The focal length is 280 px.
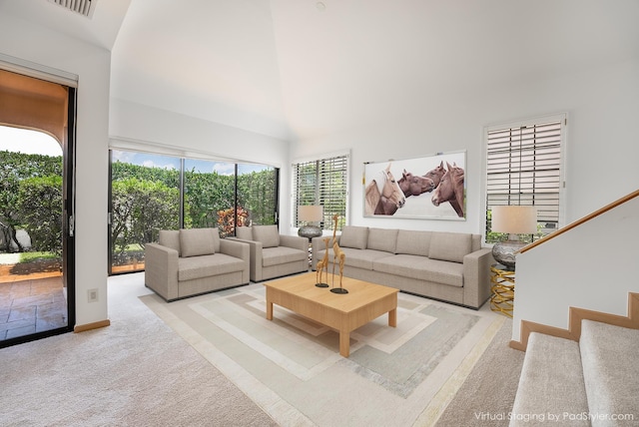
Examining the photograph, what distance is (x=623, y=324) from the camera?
1.92 m

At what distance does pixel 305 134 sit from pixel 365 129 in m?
1.47

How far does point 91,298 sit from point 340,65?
4.22m

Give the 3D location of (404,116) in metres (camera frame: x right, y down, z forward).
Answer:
(1.43, -1.63, 4.75)

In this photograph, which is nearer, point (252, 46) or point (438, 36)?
point (438, 36)

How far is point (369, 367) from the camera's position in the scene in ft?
6.72

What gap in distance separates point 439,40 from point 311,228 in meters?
3.41

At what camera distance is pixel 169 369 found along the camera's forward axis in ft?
6.60

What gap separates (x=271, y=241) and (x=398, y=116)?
10.1 ft

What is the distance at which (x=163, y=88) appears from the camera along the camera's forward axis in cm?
441

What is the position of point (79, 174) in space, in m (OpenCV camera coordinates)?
(-2.20, -0.36, 2.60)

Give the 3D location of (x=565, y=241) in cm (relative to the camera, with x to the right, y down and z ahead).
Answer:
(191, 22, 221)

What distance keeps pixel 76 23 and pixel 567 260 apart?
14.5 feet

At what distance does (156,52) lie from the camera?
3822 mm

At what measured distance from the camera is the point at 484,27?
10.3 feet

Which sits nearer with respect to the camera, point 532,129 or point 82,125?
point 82,125

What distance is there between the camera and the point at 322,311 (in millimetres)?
2398

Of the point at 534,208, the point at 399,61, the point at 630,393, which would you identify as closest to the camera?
the point at 630,393

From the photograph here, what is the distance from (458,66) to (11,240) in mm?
5067

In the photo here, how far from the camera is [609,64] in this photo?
3.10m

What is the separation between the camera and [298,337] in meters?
2.51

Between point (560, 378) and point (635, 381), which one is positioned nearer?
point (635, 381)

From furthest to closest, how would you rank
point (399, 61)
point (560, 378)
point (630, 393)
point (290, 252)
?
point (290, 252) → point (399, 61) → point (560, 378) → point (630, 393)
